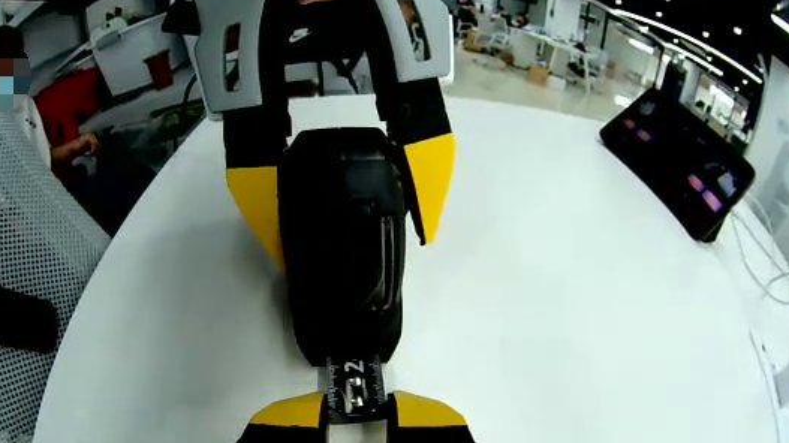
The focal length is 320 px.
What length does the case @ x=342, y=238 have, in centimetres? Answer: Approximately 9.1 cm
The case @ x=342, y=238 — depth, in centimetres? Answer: Approximately 10.2 cm
